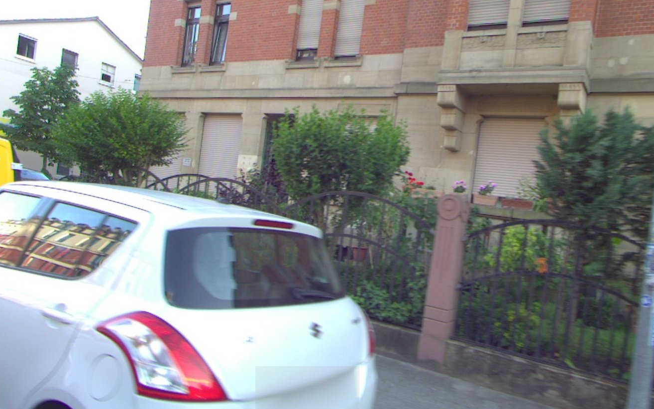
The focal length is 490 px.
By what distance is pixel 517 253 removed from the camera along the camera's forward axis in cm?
707

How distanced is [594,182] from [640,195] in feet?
1.25

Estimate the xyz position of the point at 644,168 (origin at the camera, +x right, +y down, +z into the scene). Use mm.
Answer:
(2804, -309, 4178)

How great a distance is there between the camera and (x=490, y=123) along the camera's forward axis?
421 inches

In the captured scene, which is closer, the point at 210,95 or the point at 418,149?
the point at 418,149

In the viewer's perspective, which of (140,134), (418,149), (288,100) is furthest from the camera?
(288,100)

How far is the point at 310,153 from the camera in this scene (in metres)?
5.92

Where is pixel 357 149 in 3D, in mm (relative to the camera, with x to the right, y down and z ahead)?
(376, -640, 5954)

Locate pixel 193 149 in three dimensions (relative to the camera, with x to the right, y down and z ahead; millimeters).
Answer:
(-4223, -1677, 16024)

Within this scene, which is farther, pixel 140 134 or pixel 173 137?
pixel 173 137

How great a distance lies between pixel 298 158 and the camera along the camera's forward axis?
6030 millimetres

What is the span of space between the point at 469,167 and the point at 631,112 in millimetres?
6279

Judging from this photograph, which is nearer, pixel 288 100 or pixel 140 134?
pixel 140 134

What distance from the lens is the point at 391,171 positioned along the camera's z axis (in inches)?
232

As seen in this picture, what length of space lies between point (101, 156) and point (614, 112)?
279 inches

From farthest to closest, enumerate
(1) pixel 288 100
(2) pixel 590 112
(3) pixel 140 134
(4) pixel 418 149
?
(1) pixel 288 100
(4) pixel 418 149
(3) pixel 140 134
(2) pixel 590 112

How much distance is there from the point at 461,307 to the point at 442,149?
20.4 ft

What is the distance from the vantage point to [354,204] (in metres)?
6.10

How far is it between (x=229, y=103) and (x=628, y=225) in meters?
12.9

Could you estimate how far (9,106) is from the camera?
3125cm

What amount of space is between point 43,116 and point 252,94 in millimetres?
18629

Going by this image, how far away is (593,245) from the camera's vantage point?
4.68 m

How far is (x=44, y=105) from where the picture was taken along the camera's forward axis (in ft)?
92.1
